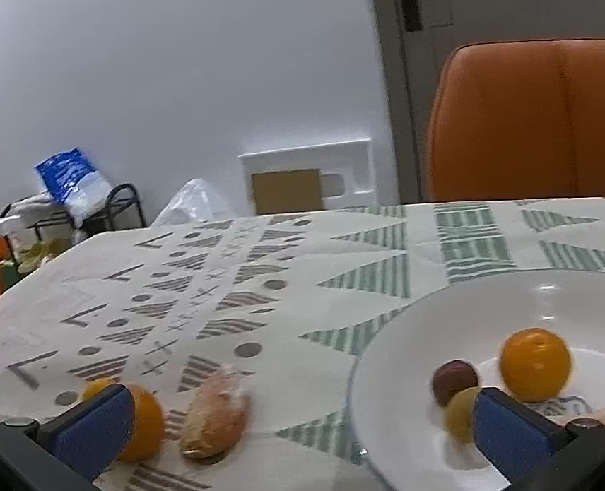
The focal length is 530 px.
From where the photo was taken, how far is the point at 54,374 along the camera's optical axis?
35.1cm

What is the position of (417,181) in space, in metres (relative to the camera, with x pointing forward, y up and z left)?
(1.750, 0.219, -0.387)

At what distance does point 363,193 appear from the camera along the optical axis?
1.780 meters

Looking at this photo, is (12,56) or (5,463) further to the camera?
(12,56)

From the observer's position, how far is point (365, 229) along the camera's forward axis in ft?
1.684

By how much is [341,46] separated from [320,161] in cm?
39.4

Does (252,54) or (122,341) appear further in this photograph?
(252,54)

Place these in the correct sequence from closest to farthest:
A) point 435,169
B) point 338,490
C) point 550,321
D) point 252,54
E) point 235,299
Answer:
point 338,490 → point 550,321 → point 235,299 → point 435,169 → point 252,54

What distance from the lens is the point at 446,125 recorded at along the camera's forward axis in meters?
0.697

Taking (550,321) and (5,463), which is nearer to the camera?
(5,463)

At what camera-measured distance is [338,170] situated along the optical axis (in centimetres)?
177.4

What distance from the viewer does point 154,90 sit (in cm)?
183.0

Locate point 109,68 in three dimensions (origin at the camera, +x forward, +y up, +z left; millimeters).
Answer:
(1831, 676, 727)

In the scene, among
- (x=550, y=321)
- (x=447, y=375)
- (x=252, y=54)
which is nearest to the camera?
(x=447, y=375)

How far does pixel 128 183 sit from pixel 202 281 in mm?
1680

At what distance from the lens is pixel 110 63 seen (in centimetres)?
182.5

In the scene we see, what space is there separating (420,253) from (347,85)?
1.351 metres

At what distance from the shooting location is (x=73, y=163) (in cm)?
193.2

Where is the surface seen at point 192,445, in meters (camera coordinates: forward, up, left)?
(0.260, -0.105, 0.058)

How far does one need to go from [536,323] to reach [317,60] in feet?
5.018

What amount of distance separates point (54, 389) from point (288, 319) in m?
0.178

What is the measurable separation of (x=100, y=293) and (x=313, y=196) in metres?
1.354

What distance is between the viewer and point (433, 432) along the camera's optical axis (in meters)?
0.242
